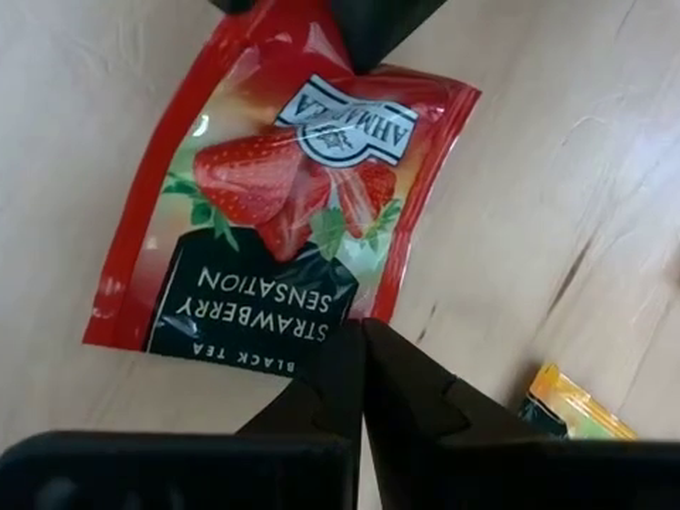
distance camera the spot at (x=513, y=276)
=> Roughly 0.137 m.
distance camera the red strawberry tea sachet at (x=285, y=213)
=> Roughly 0.110 m.
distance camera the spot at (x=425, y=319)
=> Roughly 0.127 m.
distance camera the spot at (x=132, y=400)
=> Roughly 0.105 m.
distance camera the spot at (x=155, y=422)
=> Roughly 0.106 m.
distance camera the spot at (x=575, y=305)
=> Roughly 0.147 m.
